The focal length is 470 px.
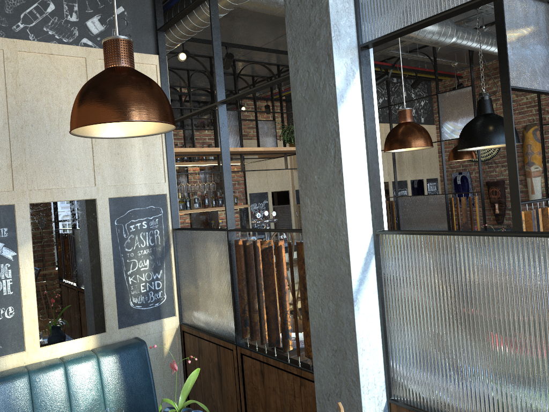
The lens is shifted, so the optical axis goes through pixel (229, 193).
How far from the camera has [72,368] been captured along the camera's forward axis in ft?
7.93

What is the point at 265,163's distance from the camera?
26.1 ft

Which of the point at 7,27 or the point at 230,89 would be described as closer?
the point at 7,27

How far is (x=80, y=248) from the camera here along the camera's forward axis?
2653mm

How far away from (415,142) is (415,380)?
90.8 inches

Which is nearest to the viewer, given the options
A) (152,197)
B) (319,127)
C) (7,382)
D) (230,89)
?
(319,127)

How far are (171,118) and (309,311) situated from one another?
88 centimetres

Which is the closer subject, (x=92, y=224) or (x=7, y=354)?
(x=7, y=354)

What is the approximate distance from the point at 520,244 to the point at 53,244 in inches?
85.8

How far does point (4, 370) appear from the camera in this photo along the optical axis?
2362 mm

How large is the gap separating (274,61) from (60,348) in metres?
4.67

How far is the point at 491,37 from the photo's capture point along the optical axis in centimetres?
495

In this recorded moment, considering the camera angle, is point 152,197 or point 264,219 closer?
point 152,197

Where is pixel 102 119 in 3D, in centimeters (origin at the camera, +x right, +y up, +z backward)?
(-40, 23, -148)

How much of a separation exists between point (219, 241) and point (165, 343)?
2.74ft

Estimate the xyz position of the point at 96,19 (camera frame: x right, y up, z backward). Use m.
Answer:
(-0.79, 1.03, -2.80)

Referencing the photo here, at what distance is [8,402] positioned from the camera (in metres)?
2.23

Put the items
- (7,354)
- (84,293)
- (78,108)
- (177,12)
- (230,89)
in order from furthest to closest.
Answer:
1. (230,89)
2. (177,12)
3. (84,293)
4. (7,354)
5. (78,108)

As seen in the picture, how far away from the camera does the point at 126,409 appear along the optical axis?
8.18 ft

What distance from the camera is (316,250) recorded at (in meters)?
1.74

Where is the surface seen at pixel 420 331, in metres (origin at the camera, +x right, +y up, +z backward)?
(0.63, -0.46, -1.56)

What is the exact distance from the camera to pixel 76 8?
2.73 m

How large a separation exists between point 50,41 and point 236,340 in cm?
192
